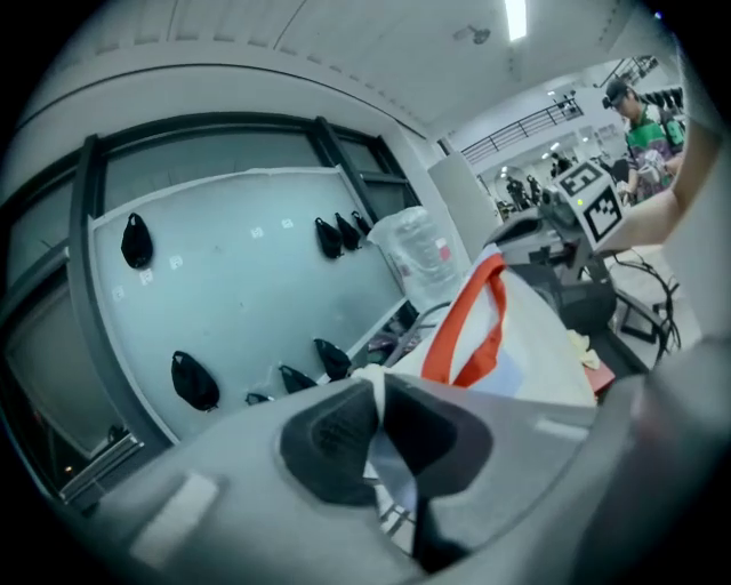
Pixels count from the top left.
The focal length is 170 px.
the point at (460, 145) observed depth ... 207.0 inches
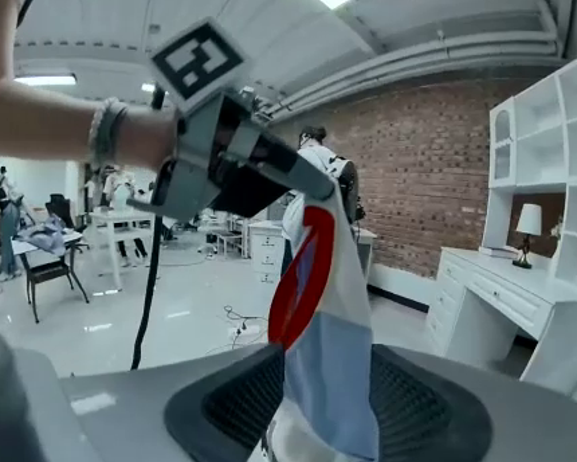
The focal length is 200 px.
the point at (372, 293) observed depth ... 82.6 inches
